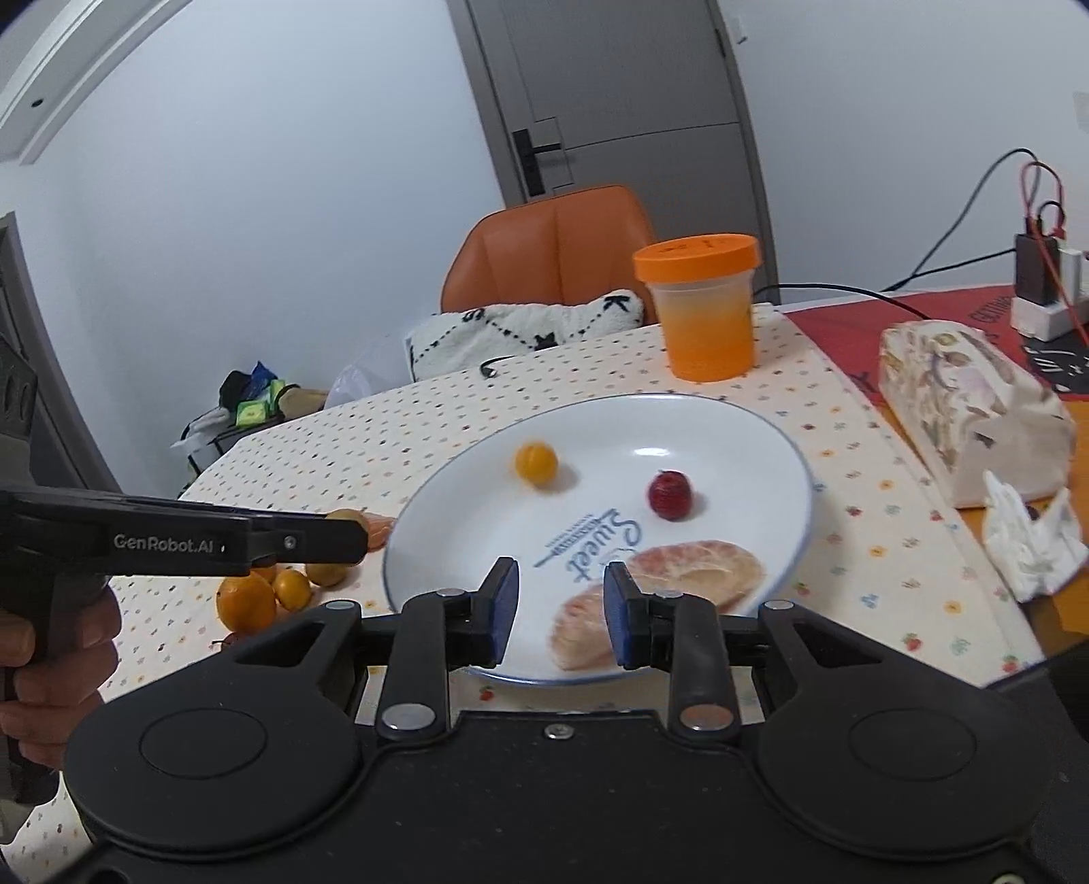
- To make the red berry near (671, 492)'s bounding box enclose the small round orange fruit near (244, 600) as well, do you extend it on the right or left side?
- Left.
- In Hebrew reading order, which of the smaller orange fruit near (535, 462) or the small round orange fruit near (244, 600) would be read first?
- The smaller orange fruit.
